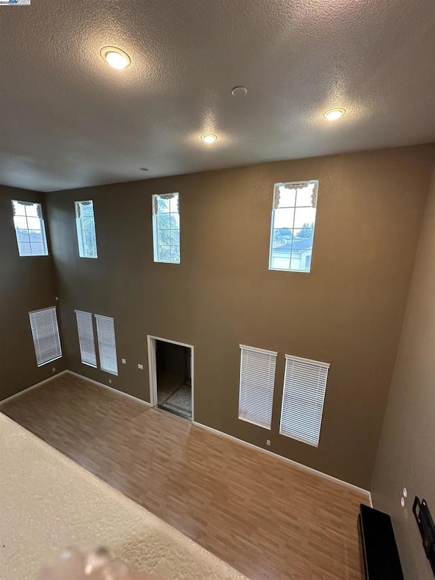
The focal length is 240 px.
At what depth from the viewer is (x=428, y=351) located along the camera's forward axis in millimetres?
2488

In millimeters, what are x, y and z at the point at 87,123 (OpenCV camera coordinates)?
(-1404, -1796, 2537)

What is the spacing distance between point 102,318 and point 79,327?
1.11 metres

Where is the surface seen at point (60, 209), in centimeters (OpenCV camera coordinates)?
(-426, -219, 637)

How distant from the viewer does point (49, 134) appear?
2.82 metres

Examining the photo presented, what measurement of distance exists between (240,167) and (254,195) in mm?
549

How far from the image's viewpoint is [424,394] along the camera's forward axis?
246cm

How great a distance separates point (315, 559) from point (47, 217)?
8972 millimetres

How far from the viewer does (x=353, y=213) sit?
11.1 ft

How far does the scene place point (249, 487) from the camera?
4.01m

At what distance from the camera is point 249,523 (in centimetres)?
347

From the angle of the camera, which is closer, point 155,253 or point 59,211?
point 155,253

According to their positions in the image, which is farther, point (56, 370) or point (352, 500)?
point (56, 370)

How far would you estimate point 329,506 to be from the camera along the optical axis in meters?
3.71

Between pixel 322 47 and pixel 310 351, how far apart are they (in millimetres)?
3662

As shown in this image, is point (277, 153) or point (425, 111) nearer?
point (425, 111)

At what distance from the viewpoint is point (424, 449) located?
2311 millimetres

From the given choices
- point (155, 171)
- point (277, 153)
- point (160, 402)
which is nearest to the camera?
point (277, 153)

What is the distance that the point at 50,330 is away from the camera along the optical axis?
7.00m

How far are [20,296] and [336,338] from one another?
7.55 meters

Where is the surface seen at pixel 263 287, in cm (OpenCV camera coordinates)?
(81, -5, 413)

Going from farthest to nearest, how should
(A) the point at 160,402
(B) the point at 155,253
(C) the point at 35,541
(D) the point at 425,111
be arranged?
(A) the point at 160,402 > (B) the point at 155,253 > (D) the point at 425,111 > (C) the point at 35,541

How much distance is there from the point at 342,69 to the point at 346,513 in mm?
5478
